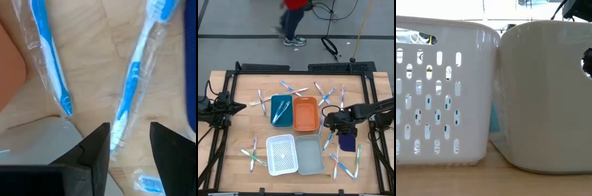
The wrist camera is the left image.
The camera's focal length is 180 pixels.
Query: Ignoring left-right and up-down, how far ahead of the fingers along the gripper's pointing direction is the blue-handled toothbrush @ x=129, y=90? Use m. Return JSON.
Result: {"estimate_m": 0.060}
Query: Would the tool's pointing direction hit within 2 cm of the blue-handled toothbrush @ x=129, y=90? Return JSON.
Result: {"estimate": true}
